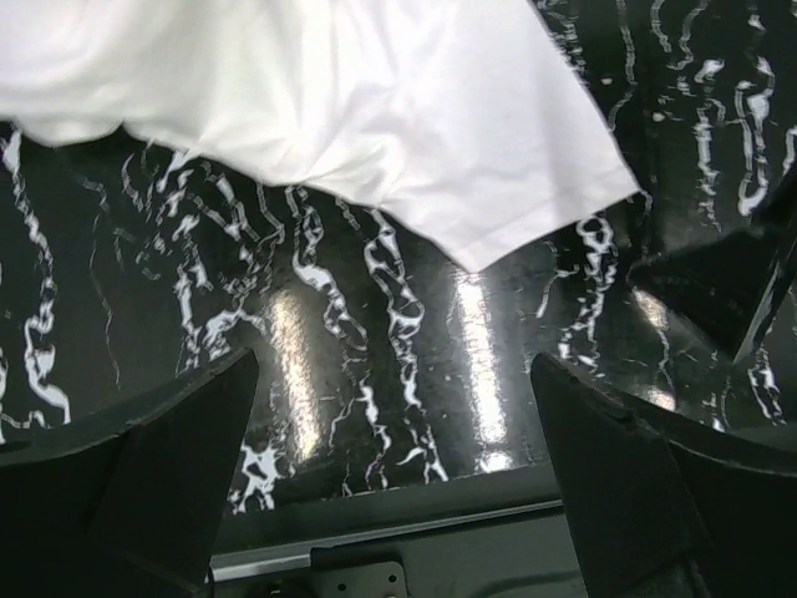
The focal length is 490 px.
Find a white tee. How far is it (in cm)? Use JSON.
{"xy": [441, 112], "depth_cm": 36.2}
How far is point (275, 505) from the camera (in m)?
0.38
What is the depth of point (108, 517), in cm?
7.6
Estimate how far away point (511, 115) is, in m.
0.36
